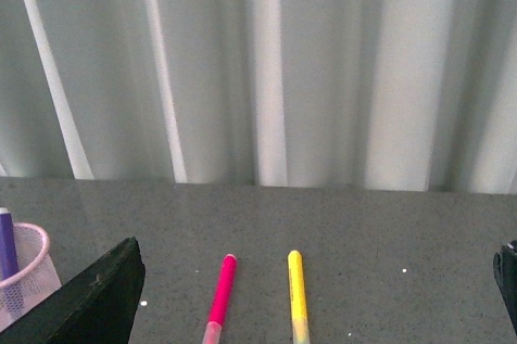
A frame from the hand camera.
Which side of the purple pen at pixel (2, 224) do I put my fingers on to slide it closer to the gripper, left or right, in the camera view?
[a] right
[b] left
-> [b] left
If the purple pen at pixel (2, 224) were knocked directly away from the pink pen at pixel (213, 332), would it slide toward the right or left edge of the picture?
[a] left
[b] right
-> [a] left
